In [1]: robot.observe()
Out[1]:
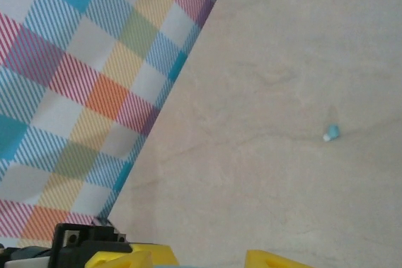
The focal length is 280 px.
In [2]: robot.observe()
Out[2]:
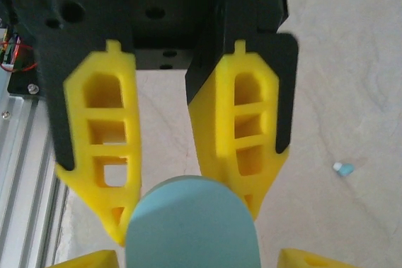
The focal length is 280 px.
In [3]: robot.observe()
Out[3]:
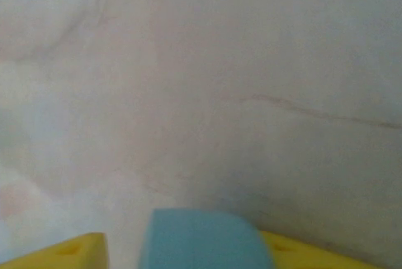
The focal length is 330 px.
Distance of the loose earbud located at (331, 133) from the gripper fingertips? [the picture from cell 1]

Approximately 394 mm.

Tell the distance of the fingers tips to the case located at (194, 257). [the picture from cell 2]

Approximately 16 mm.

